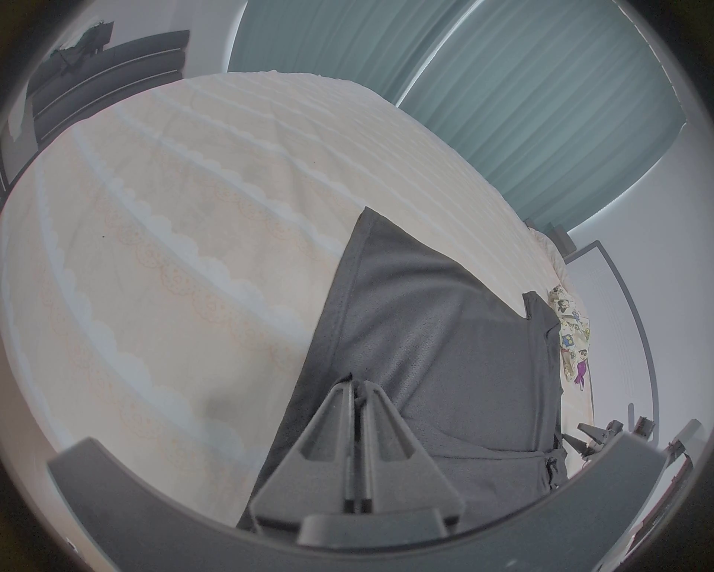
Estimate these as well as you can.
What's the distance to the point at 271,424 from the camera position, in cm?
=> approximately 8.7cm
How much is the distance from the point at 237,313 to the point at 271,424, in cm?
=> approximately 6.7cm
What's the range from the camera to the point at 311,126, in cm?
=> approximately 25.5cm
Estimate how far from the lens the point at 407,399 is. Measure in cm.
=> approximately 12.3cm
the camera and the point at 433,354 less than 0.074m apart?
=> nope
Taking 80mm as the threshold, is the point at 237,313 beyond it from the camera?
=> yep
